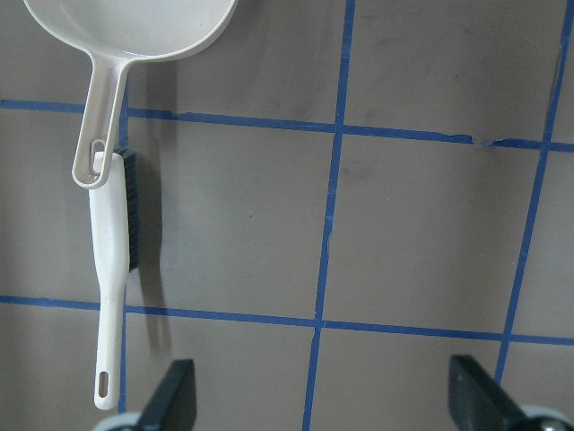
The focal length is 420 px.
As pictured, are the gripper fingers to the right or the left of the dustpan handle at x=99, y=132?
right
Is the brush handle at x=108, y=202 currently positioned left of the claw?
yes
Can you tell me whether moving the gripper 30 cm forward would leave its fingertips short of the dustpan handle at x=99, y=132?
no
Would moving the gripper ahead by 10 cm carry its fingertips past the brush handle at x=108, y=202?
no
